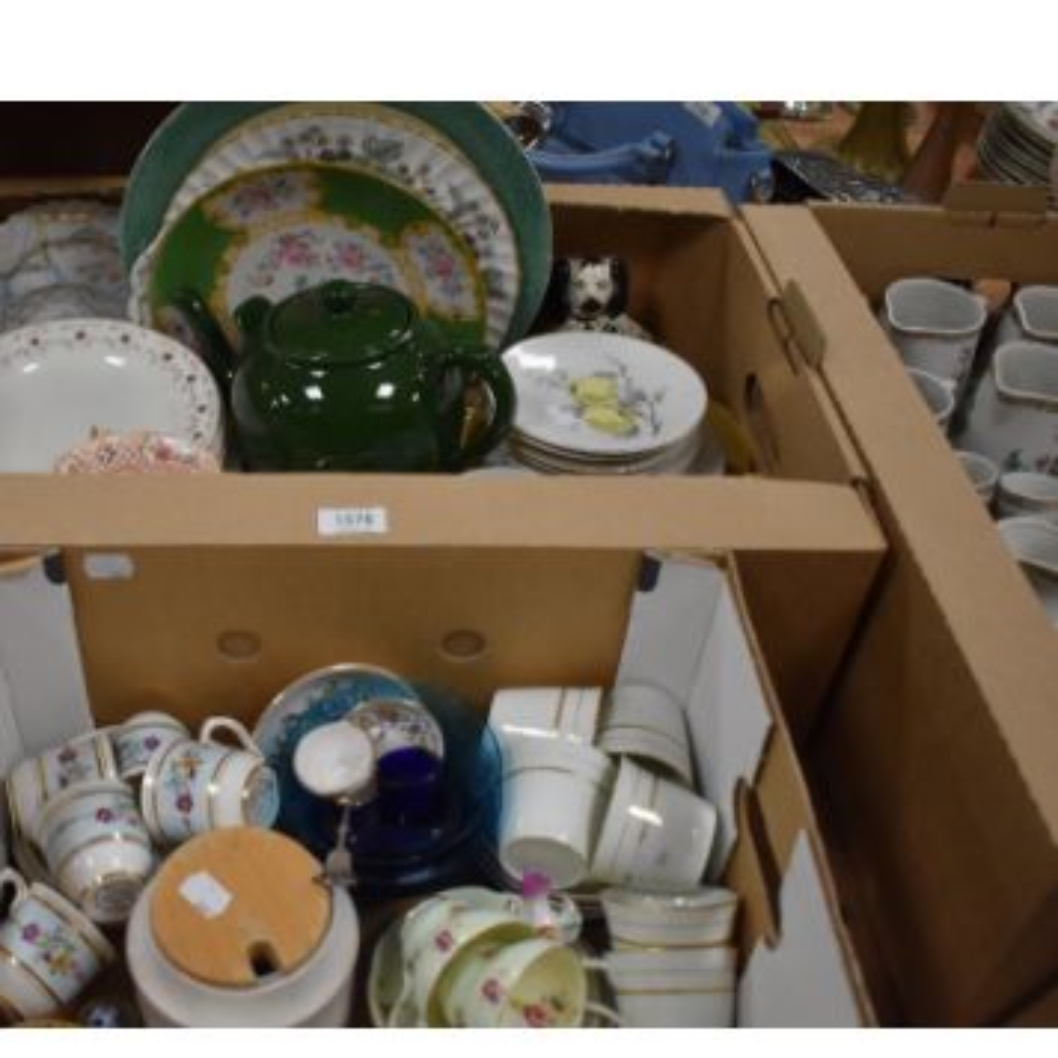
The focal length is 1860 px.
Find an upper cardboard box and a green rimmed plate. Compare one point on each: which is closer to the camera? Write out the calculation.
Upper cardboard box: pixel (271, 509), depth ≈ 101.5 cm
Green rimmed plate: pixel (435, 117), depth ≈ 118.8 cm
Compare the depths: 101.5 < 118.8
Closer: upper cardboard box
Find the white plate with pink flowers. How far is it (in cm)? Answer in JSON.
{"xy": [66, 396], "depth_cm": 120.5}
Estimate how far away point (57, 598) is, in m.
1.022
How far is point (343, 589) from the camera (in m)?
1.022
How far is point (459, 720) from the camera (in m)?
1.067
